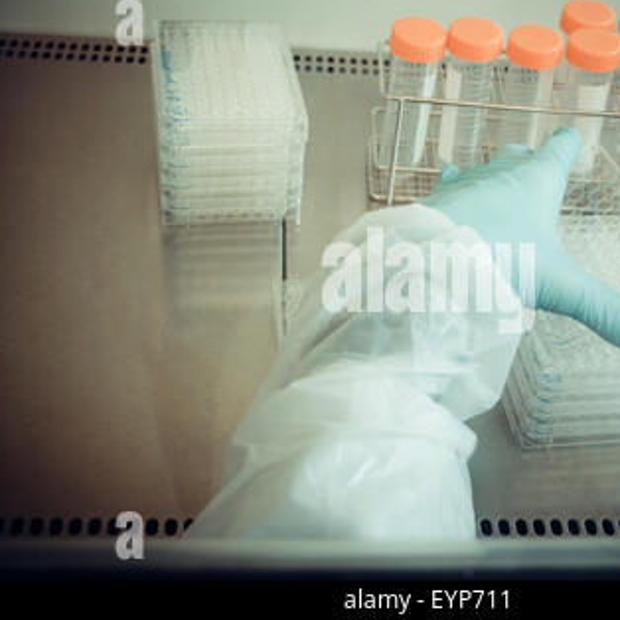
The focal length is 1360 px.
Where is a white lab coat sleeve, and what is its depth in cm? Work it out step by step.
Pixel: (370, 403)
Edge pixels: (283, 534), (480, 241)
Size in the image = sqrt((480 - 283)^2 + (534 - 241)^2) = 353 px
Actual size: about 16.1 cm
Distance from the camera = focal length * actual size / size in the image = 1360 * 16.1 / 353 = 62.0 cm
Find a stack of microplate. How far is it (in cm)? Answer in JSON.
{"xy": [593, 366], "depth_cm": 65.9}
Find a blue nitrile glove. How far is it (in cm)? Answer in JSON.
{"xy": [534, 220], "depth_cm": 69.8}
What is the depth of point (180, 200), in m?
0.755
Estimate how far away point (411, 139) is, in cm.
80.1
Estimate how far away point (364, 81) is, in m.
0.908
